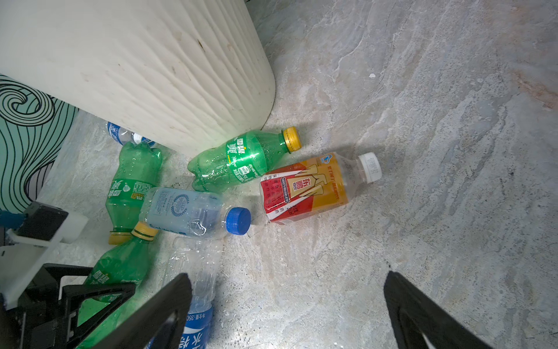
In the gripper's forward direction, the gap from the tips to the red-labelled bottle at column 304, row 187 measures 12 cm.
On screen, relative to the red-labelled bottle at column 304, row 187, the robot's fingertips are lower.
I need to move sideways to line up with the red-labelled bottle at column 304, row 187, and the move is 2 cm right.
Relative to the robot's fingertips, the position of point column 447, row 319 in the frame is lower.
